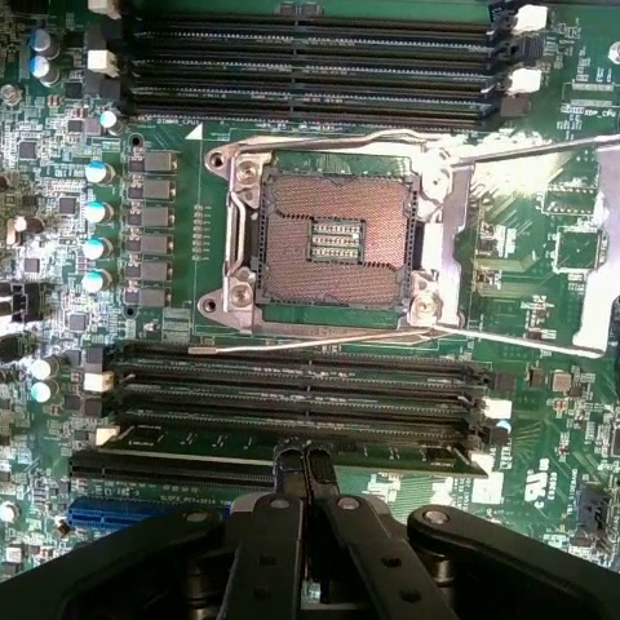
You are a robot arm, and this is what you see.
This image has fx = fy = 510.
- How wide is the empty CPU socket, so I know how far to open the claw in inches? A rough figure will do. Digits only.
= 2
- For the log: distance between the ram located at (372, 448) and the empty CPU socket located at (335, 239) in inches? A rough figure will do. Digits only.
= 3
